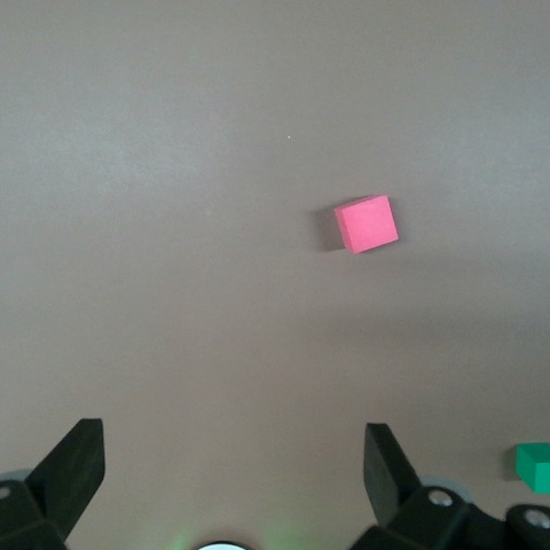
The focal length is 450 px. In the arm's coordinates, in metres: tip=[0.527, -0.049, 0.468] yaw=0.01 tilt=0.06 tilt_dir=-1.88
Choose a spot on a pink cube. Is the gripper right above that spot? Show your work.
Pink cube: pixel (367, 224)
Where the gripper would land: (261, 276)
Gap right in the picture ~ 0.137 m
Gap up in the picture ~ 0.073 m
Picture right, in the arm's axes = (cos(yaw), sin(yaw)) = (cos(0.01), sin(0.01)) = (1.000, 0.010)
Picture up, in the arm's axes = (-sin(yaw), cos(yaw)) = (-0.010, 1.000)
Move = gap right * picture right + gap up * picture up = 0.137 * (1.000, 0.010) + 0.073 * (-0.010, 1.000) = (0.136, 0.074) m
New position = tip + move = (0.527, -0.049) + (0.136, 0.074) = (0.663, 0.025) m
Length of the move = sqrt(0.136**2 + 0.074**2) = 0.155 m
Lined up (within 0.02 m)? 0.155 >= 0.02, so no
